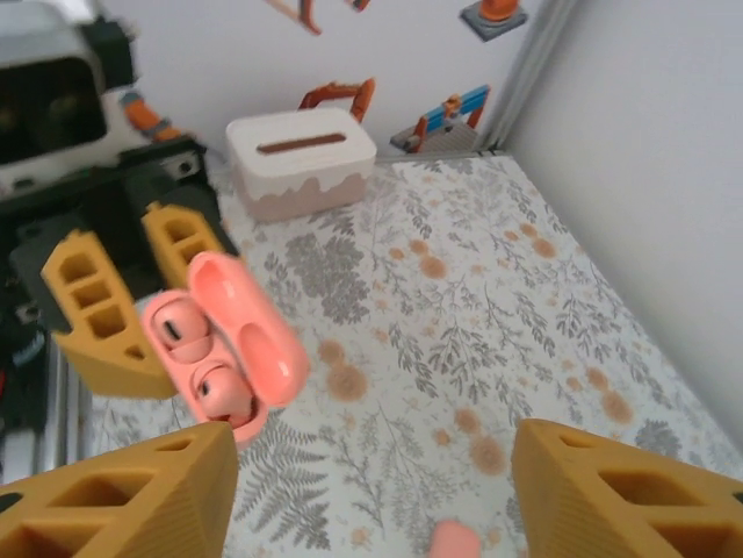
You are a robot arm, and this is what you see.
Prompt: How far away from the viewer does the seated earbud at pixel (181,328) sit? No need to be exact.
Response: approx. 15 cm

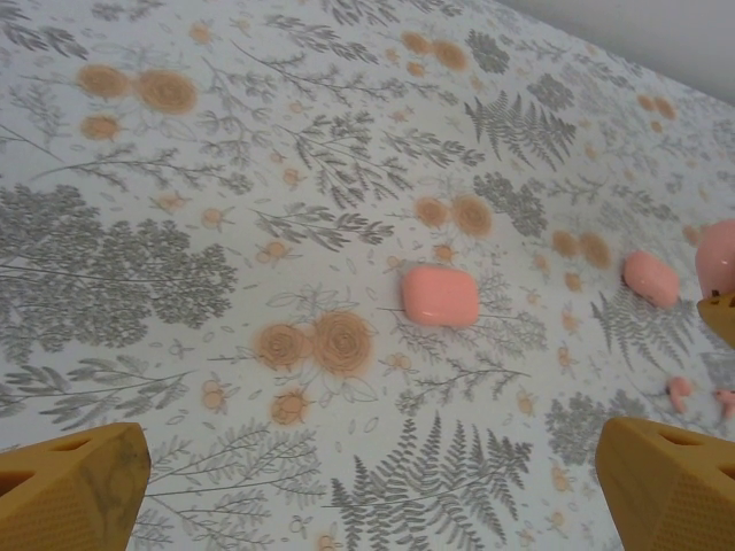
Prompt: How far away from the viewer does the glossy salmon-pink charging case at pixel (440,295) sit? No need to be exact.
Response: approx. 33 cm

